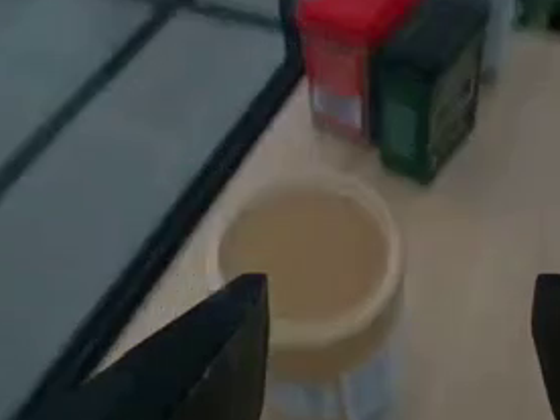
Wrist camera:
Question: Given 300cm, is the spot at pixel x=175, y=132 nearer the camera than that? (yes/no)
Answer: yes

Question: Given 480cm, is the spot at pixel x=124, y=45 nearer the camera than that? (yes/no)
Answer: yes

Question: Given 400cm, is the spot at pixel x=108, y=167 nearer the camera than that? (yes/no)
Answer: yes

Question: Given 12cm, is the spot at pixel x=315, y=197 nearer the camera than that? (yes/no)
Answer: no

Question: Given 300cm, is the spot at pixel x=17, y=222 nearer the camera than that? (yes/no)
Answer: yes

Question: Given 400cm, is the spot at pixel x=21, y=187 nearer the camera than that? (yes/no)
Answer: yes

